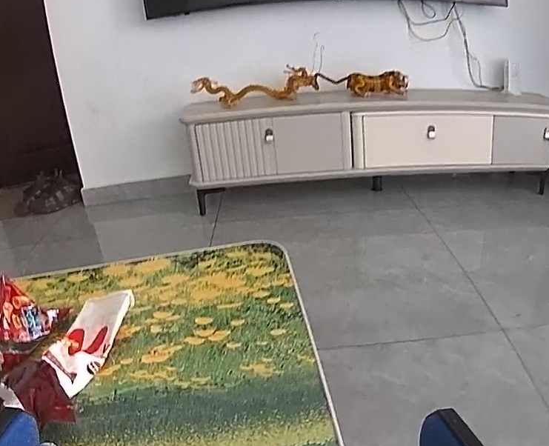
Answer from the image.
Q: What is the depth value of pixel column 489, row 225? Report lengths in centimeters.
A: 156
Q: Please tell me the depth of pixel column 87, row 247 as seen from the camera. Report lengths in centimeters.
A: 166
Q: Estimate how far from the lens pixel column 321, row 295 is. Report lengths in centimeters.
A: 124
Q: Which would the camera see as farther away: pixel column 298, row 207 or pixel column 47, row 110?
A: pixel column 47, row 110
Q: Say the depth of pixel column 447, row 63. Report lengths in centimeters.
A: 186
